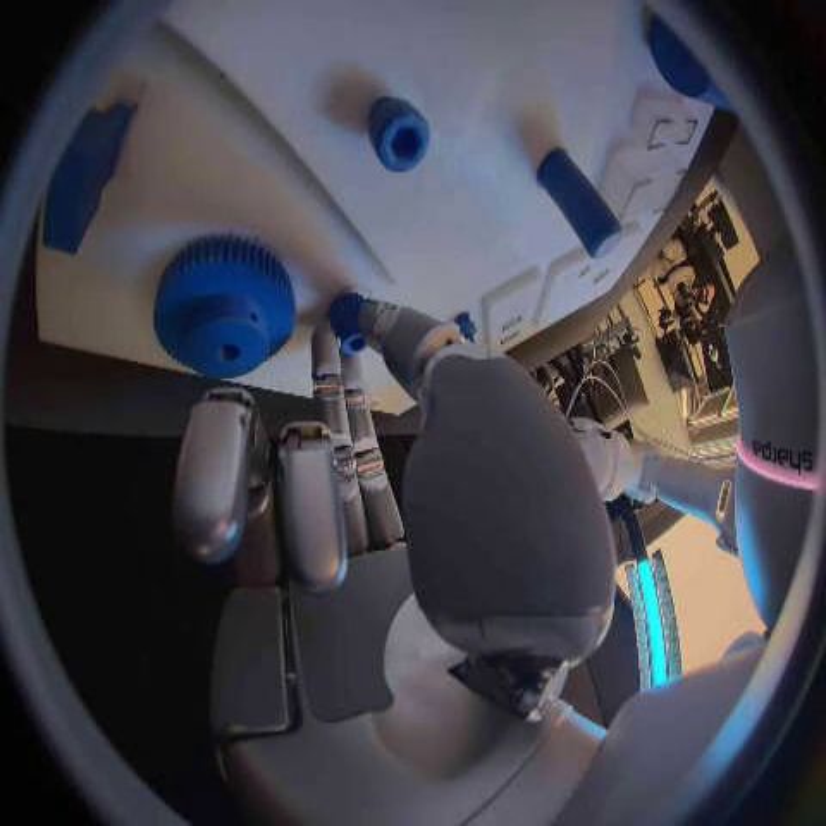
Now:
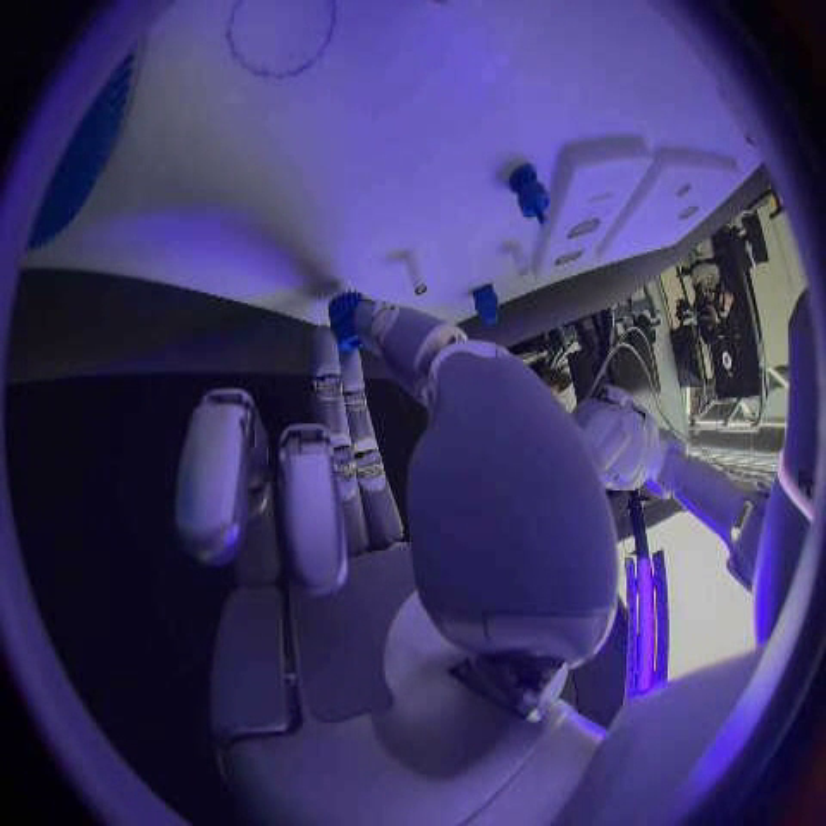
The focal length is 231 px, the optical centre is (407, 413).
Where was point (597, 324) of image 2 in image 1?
[573, 358]
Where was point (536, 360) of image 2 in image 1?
hidden
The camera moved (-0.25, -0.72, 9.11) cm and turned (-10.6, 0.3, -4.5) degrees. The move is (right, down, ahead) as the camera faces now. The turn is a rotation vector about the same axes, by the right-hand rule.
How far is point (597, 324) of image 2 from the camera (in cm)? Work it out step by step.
Match in image 1: (573, 358)
Lens distortion: too large to triangulate
Depth ≈ 54.3 cm
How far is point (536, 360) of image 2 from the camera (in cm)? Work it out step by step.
Match in image 1: hidden, so can't triangulate
Depth ≈ 132.5 cm
